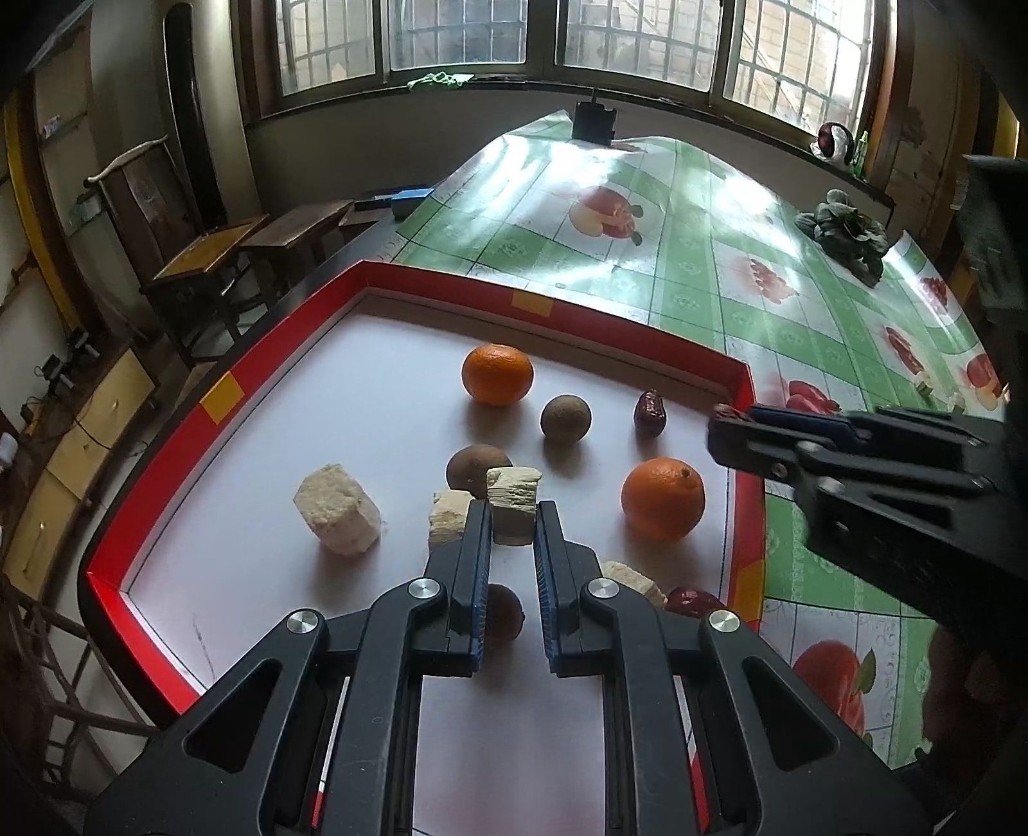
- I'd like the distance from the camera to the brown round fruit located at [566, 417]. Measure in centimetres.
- about 17.6cm
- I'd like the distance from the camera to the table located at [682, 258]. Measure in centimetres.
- about 34.0cm
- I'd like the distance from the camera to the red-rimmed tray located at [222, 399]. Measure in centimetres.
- about 17.2cm
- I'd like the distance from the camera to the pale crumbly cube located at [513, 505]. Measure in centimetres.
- about 11.4cm
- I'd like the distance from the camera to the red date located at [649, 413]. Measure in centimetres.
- about 18.4cm
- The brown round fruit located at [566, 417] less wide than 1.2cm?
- nope
